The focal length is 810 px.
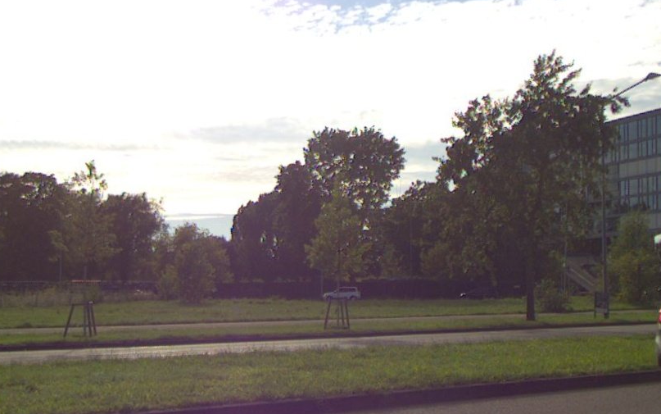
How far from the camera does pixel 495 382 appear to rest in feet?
34.4

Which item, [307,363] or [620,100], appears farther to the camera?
[620,100]

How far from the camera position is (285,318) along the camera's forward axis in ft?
101

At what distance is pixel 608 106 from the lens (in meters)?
34.9

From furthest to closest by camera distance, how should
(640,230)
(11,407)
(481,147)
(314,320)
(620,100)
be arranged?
(640,230) → (620,100) → (481,147) → (314,320) → (11,407)

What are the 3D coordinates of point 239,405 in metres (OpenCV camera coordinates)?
(-0.93, 1.96, 8.11)

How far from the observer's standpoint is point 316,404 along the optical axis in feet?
28.4

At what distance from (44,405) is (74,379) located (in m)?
1.59

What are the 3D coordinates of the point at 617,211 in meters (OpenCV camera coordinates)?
(20.93, 0.44, 63.00)

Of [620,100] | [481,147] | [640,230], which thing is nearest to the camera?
[481,147]

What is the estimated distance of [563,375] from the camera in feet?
37.0

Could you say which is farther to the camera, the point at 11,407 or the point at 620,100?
the point at 620,100

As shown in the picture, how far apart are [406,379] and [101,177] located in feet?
50.9

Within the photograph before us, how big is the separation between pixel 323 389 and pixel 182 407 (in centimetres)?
174

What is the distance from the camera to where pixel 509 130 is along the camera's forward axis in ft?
109

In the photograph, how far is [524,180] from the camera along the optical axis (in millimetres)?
36788

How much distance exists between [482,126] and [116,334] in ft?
60.0

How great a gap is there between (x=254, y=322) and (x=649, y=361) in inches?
890

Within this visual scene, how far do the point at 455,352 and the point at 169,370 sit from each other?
16.4 ft

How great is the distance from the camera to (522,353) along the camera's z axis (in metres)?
12.6

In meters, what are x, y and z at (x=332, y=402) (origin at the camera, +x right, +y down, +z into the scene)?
(0.01, 2.08, 8.83)

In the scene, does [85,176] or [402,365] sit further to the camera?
[85,176]

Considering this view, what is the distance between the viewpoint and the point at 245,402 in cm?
812
